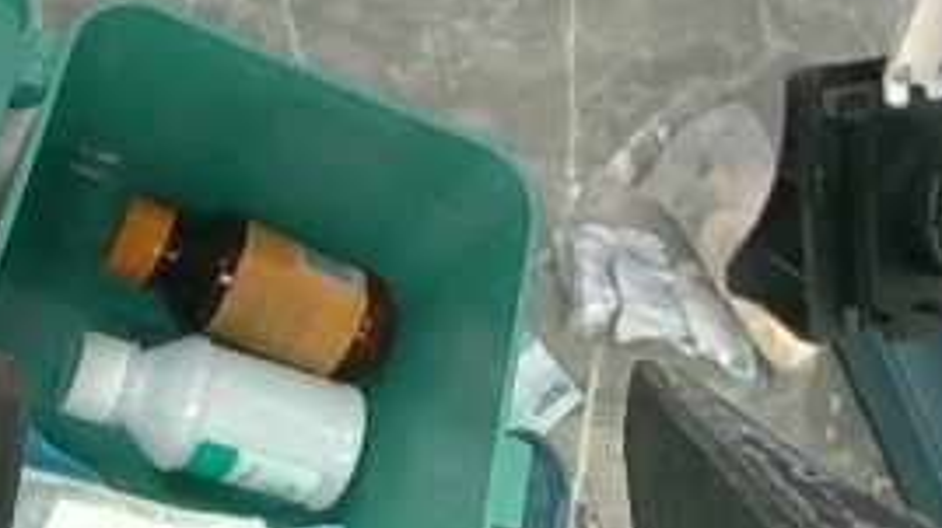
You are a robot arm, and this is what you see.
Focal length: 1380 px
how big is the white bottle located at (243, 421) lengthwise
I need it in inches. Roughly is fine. 4
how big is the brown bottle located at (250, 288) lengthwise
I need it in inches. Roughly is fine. 4
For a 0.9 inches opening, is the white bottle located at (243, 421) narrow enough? no
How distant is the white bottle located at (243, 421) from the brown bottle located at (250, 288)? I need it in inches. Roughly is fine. 2
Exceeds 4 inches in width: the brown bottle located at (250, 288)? no
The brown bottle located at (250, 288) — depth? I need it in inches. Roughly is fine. 19
